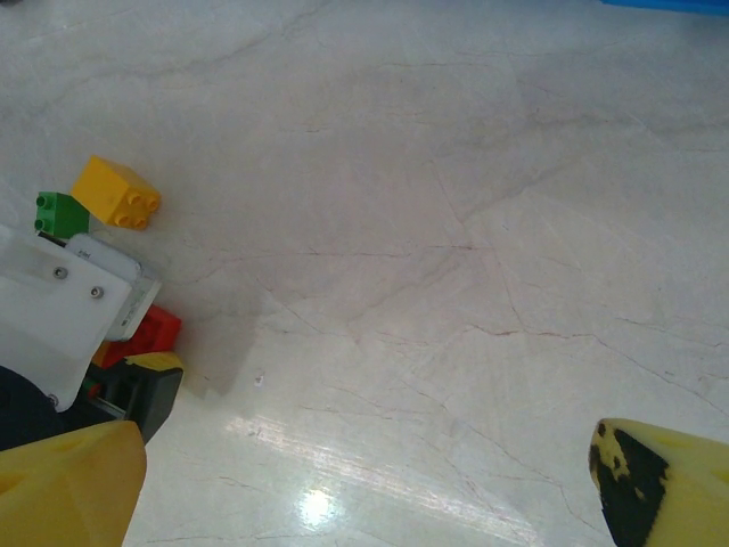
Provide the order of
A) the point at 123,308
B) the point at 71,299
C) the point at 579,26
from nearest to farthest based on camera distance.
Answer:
the point at 71,299, the point at 123,308, the point at 579,26

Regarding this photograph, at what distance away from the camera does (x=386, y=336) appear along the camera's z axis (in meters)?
0.28

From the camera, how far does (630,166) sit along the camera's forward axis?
0.806 ft

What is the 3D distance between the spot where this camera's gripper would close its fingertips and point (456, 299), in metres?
0.18

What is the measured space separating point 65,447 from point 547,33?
0.30m

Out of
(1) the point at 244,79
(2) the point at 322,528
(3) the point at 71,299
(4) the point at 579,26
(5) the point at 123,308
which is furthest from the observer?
(1) the point at 244,79

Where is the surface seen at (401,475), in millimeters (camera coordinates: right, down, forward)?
(26, 122, 271)

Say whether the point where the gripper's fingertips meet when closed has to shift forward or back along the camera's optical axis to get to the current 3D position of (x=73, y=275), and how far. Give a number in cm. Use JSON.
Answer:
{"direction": "forward", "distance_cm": 10.9}

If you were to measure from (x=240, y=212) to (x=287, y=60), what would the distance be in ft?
0.35

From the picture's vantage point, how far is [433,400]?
268 mm

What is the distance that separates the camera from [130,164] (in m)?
0.33

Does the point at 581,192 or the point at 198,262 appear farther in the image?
the point at 198,262

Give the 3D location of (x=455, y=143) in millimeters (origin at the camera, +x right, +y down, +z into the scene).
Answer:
(58, -80, 269)

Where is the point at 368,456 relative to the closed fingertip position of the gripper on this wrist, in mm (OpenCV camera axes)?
(4, 77, 183)

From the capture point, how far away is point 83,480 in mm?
75

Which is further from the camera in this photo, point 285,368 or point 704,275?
point 285,368

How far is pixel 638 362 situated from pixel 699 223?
0.08 meters

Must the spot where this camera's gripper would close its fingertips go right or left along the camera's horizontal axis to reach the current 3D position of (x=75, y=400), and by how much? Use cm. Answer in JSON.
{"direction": "left", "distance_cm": 13.6}

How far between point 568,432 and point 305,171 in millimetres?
222

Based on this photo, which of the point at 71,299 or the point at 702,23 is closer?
the point at 71,299

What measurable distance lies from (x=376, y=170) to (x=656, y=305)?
176mm

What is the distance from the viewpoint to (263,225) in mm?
298

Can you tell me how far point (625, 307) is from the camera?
0.800 ft

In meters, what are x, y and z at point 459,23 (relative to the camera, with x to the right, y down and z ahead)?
(0.061, -0.154, 0.271)

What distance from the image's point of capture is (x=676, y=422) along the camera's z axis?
23.6cm

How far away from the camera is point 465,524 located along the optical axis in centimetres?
26.0
